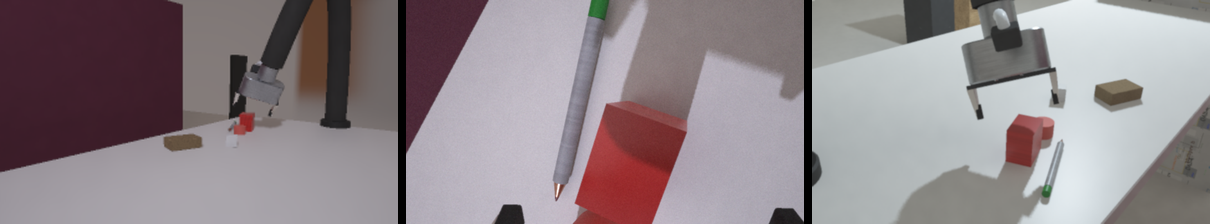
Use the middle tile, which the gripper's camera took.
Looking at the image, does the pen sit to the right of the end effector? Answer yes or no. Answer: no
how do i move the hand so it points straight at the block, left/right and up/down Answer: 0.5 cm left, 1.1 cm up
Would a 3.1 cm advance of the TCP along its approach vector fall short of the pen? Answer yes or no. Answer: yes
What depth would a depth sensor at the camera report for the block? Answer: 12.1 cm
